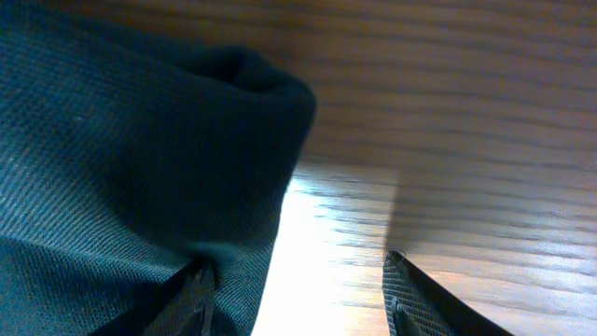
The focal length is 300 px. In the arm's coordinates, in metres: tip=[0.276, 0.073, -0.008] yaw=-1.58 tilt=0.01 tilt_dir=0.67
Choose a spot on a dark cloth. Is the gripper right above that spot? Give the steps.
Dark cloth: at (154, 124)
Going straight down, the gripper lands at: (295, 260)
Gap right in the image ≈ -0.032 m
Gap up in the image ≈ 0.051 m
Image right, in the arm's axes = (cos(yaw), sin(yaw)) = (cos(-1.58), sin(-1.58)) = (-0.009, -1.000)
Image up, in the arm's axes = (-sin(yaw), cos(yaw)) = (1.000, -0.009)
Move = gap right * image right + gap up * image up = -0.032 * (-0.009, -1.000) + 0.051 * (1.000, -0.009) = (0.051, 0.032) m
Target = tip + move = (0.276, 0.073) + (0.051, 0.032) = (0.327, 0.105) m
Distance to move = sqrt(0.051^2 + 0.032^2) = 0.060 m
Lined up (within 0.02 m)? 0.060 >= 0.02, so no
